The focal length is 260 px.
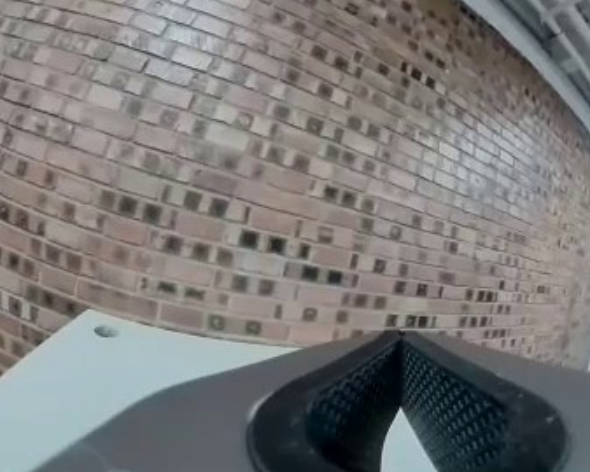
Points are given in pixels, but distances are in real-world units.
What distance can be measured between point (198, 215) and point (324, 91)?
0.506 metres

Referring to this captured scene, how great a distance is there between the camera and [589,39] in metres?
0.596

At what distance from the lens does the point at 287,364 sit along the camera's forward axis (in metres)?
0.092

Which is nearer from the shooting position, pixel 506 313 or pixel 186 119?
pixel 186 119

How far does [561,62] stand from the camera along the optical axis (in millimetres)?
972

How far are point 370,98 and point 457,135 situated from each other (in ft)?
1.330

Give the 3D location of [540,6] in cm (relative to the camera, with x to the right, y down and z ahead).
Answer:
(112.4, -120.2, 64.5)

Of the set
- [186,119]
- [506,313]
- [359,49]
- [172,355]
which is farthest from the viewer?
[506,313]

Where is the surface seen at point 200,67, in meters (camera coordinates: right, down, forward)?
(-0.290, -0.450, 0.681)

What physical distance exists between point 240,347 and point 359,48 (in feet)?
3.260

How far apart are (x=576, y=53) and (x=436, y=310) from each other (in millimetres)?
1755

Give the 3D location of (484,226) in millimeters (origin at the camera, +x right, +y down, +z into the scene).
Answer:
(772, -28, 904)

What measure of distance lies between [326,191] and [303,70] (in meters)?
0.378

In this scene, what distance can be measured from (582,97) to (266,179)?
97.37 inches

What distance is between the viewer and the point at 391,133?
79.7 cm

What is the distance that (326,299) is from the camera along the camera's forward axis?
2.621ft

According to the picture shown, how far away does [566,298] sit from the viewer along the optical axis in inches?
44.06

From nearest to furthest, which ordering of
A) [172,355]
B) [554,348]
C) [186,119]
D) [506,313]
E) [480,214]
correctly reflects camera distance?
[172,355] < [186,119] < [480,214] < [506,313] < [554,348]

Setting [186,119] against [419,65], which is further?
[419,65]

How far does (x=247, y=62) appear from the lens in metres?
0.702

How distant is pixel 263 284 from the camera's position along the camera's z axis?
762 mm

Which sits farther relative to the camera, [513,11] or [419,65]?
[513,11]

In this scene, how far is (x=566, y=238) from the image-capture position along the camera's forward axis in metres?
1.075
